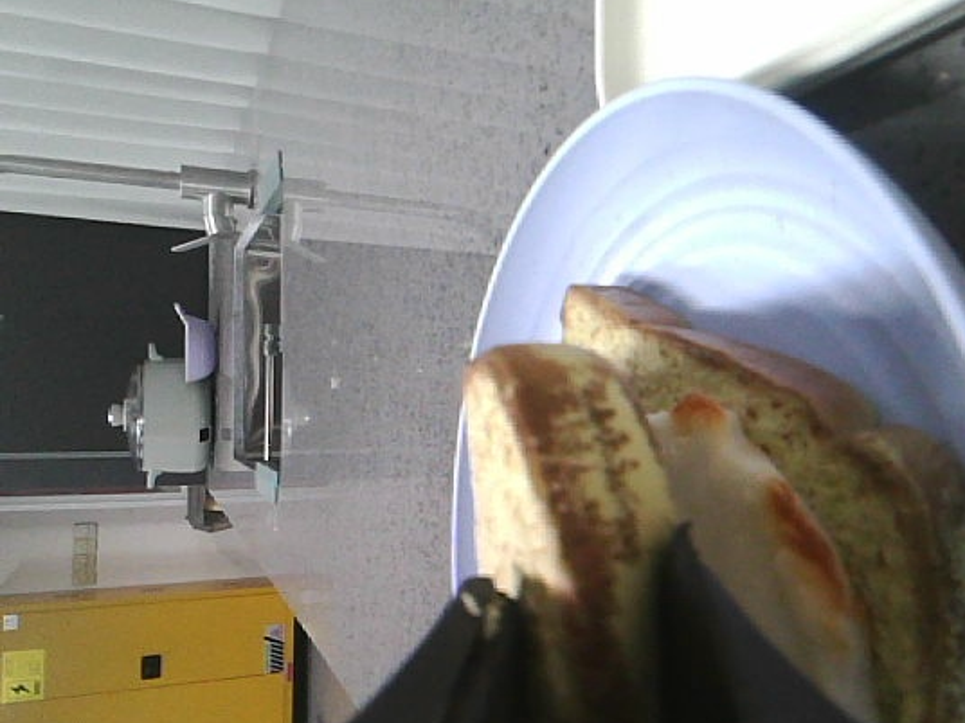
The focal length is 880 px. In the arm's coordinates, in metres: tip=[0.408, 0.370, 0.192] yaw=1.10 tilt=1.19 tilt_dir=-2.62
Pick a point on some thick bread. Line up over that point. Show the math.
Thick bread: pixel (573, 500)
Going straight down, the gripper lands at: (808, 624)
Gap right in the image ≈ 0.014 m (as if seen from straight overhead; perspective puts the point's pixel left of the landing spot)
Gap up in the image ≈ 0.017 m
Image right, in the arm's axes = (cos(yaw), sin(yaw)) = (cos(1.10), sin(1.10)) = (0.454, 0.891)
Image up, in the arm's axes = (-sin(yaw), cos(yaw)) = (-0.891, 0.454)
Move = gap right * image right + gap up * image up = 0.014 * (0.454, 0.891) + 0.017 * (-0.891, 0.454) = (-0.009, 0.020) m
New position = tip + move = (0.408, 0.370) + (-0.009, 0.020) = (0.399, 0.390) m
Distance to move = sqrt((-0.009)^2 + 0.020^2) = 0.022 m
Lined up before moving (within 0.02 m)? 0.022 >= 0.02, so no
